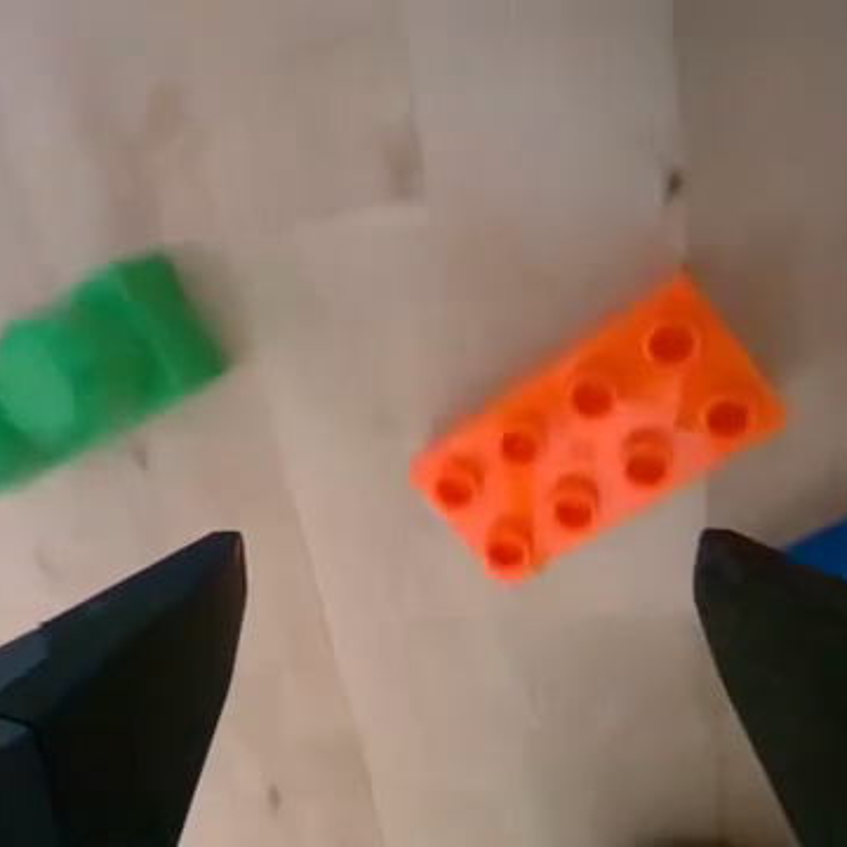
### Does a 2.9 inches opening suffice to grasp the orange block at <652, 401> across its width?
Yes

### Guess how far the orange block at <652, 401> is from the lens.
5.1 inches

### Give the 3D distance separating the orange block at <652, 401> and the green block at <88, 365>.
4.1 inches

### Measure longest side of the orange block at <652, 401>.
2.4 inches

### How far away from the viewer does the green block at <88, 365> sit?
5.7 inches

